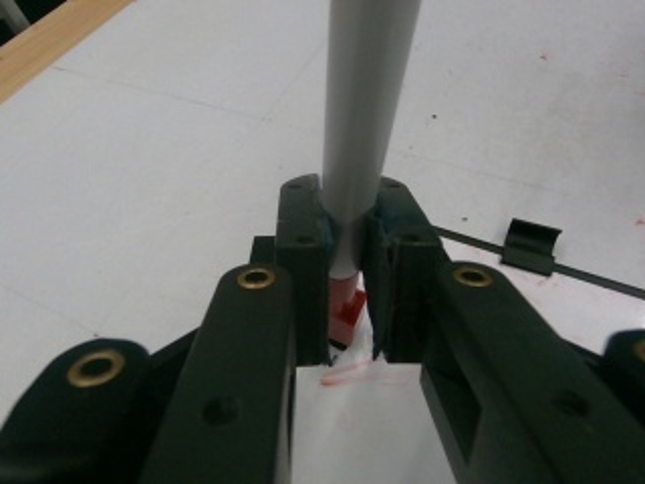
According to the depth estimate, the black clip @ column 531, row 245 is 15.3 centimetres from the camera.
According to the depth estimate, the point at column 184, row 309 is 15.6 centimetres from the camera.
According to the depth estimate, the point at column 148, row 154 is 20.7 centimetres from the camera.
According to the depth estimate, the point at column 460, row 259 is 15.3 centimetres from the camera.
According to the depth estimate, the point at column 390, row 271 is 8.0 centimetres from the camera.
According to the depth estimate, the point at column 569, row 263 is 15.1 centimetres from the camera.
